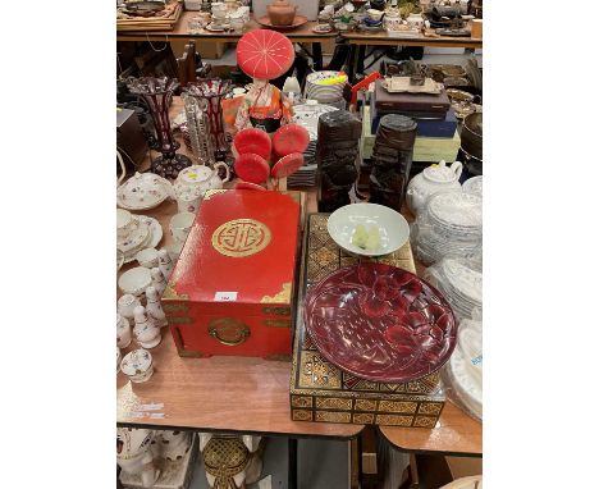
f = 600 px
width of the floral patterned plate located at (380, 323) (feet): 1
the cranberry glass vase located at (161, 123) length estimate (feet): 1
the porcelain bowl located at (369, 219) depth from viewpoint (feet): 5
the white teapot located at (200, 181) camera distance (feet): 5
